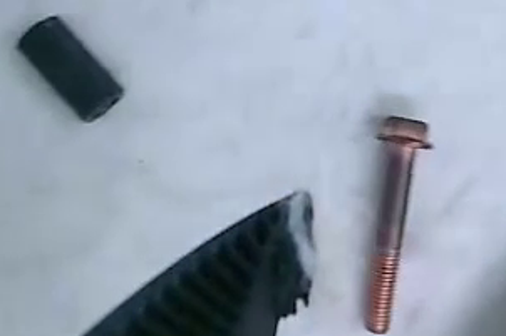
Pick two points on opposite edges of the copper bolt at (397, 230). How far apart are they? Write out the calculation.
Actual span ≈ 6.1 cm
Endpoints: (393, 304), (405, 119)
Apparent span = √((405 - 393)² + (304 - 119)²) = 185 px
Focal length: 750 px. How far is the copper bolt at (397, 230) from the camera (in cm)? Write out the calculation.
Depth = focal length × actual span / apparent span = 750 × 6.1 / 185 = 24.7 cm
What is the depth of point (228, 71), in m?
0.247
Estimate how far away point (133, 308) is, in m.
0.099
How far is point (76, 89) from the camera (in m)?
0.233
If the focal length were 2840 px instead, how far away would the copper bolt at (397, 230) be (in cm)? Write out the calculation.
Depth = focal length × actual span / apparent span = 2840 × 6.1 / 185 = 93.6 cm
